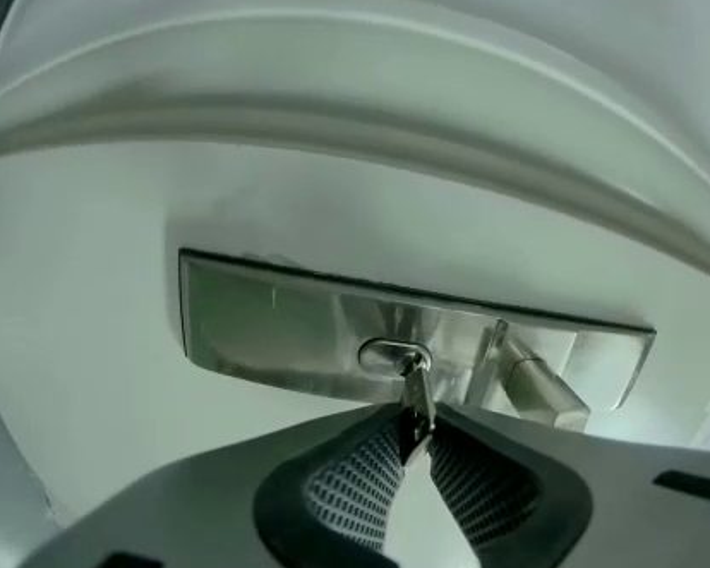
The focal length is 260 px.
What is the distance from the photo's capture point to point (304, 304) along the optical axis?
127 mm

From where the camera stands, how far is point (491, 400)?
0.417 ft

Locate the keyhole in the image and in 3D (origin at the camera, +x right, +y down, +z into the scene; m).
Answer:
[395,356], at (0.020, 0.037, 0.127)

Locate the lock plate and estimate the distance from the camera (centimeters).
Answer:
[256,325], 13.3 centimeters

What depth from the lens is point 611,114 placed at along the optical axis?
105mm

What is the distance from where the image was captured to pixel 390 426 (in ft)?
0.290

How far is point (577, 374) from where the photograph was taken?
0.123 metres

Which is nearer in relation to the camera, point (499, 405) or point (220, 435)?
point (499, 405)

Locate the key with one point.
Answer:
[417, 395]

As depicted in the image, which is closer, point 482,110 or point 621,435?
point 482,110

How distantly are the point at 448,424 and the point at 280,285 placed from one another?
0.312ft

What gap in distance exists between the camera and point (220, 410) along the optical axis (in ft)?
0.538

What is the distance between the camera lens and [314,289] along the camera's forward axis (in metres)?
0.125

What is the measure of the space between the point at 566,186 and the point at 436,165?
0.288 feet

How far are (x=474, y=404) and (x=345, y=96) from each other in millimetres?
190

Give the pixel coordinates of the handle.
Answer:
(544, 388)

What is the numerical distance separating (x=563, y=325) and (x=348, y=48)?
20.3cm

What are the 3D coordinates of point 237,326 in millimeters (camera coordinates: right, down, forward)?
(-62, 22, 134)

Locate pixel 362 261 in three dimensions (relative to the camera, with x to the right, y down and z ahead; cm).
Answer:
(0.4, -1.1, 12.7)

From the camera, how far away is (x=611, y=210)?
0.118 meters
